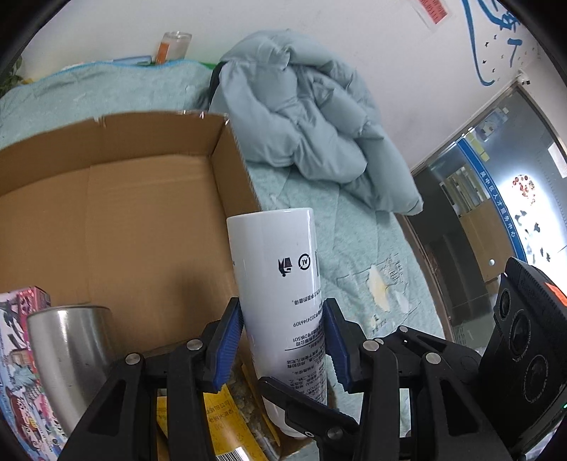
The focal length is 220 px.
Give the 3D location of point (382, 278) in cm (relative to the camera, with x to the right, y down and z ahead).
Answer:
(20.6, 7.1, 42.0)

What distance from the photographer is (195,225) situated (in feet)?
0.835

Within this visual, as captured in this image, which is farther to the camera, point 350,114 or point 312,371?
point 350,114

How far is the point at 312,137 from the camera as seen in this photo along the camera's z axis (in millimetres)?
353

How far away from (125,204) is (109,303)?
0.123m

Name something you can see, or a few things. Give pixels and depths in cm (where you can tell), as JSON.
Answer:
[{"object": "steel cup", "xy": [71, 347]}, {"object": "pink illustrated carton", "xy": [21, 354]}, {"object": "yellow packet", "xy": [226, 414], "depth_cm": 12.0}, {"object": "white cylindrical spray bottle", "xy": [280, 312], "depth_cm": 9.6}, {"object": "open brown cardboard box", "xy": [141, 198], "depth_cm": 23.0}]

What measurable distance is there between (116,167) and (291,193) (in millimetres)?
285

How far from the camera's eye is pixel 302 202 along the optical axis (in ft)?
1.208

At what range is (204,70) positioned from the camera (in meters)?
0.461

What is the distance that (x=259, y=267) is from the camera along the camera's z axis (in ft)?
0.313

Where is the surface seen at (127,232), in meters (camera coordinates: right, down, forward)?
(-0.182, -0.014, 0.208)

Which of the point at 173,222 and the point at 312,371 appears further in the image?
the point at 173,222

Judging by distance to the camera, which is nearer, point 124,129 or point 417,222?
point 124,129

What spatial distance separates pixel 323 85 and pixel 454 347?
0.432 metres

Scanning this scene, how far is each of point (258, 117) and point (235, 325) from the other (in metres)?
0.327

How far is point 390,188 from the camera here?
0.421 m

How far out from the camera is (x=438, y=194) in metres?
2.083

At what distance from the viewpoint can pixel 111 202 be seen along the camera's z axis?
0.210 meters
